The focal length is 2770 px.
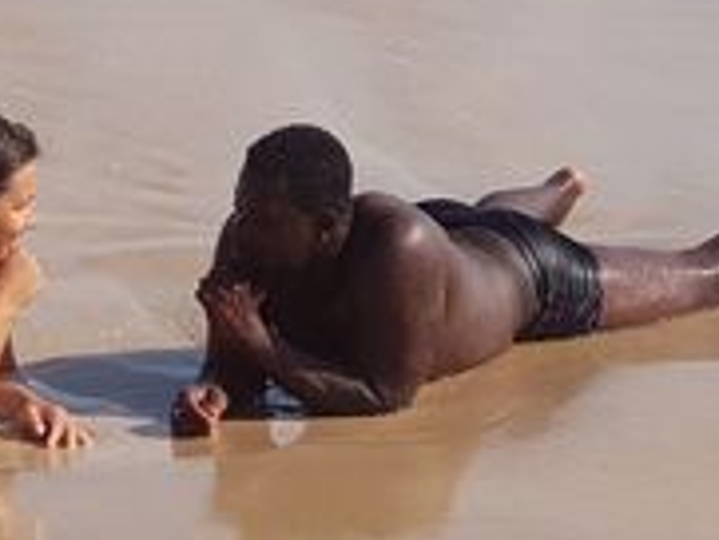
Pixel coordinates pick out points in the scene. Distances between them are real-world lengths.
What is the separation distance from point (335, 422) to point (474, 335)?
40 cm

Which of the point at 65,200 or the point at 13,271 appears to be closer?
the point at 13,271

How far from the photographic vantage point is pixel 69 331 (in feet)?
16.3

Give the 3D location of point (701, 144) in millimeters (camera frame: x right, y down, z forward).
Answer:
(763, -281, 6287)

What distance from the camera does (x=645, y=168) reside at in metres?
6.10

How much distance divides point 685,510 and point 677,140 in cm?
233

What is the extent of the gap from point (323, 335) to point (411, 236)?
222 millimetres

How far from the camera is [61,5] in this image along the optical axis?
24.0 ft

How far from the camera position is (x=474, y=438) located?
4472 mm

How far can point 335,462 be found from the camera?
4307mm

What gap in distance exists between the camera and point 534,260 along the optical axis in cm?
500

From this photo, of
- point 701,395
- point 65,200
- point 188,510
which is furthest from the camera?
point 65,200

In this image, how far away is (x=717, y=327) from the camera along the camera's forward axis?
17.0 ft

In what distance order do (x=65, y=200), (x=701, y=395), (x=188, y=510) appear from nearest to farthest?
(x=188, y=510)
(x=701, y=395)
(x=65, y=200)

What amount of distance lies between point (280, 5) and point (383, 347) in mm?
3017

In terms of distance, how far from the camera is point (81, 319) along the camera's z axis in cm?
503

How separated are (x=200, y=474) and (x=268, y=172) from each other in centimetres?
57

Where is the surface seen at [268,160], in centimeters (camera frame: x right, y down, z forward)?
(-15, -18, 452)

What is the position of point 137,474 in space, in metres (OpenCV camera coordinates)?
(-0.34, 0.31, 4.19)

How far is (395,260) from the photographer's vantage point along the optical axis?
465 centimetres

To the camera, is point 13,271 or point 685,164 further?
point 685,164

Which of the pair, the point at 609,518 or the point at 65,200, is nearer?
the point at 609,518

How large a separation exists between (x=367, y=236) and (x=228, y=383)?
1.16 ft
